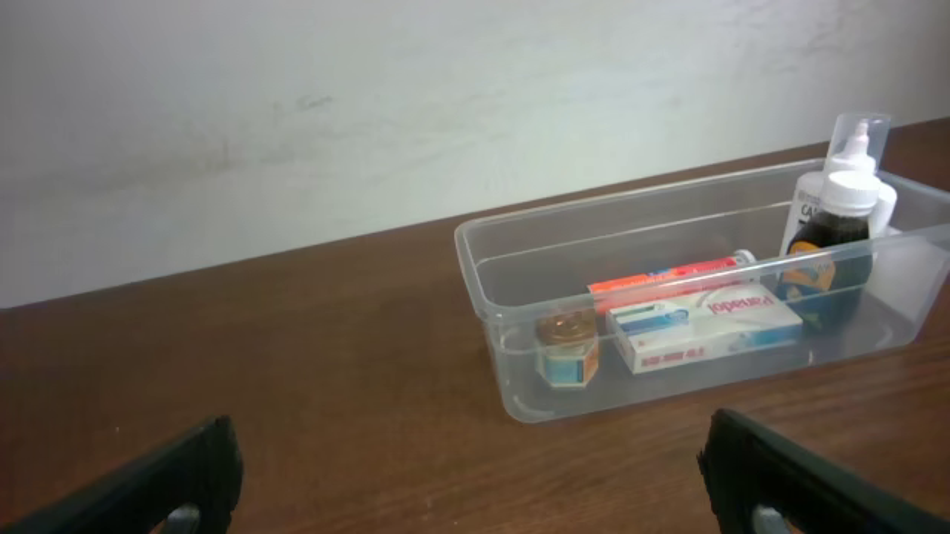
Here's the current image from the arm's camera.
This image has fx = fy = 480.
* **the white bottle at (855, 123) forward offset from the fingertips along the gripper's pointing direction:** 27.6 cm
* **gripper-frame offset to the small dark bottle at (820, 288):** 21.5 cm right; 7.1 cm down; 19.3 cm forward
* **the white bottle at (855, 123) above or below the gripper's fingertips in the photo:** above
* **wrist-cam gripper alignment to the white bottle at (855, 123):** 26.7 cm right; 1.6 cm up
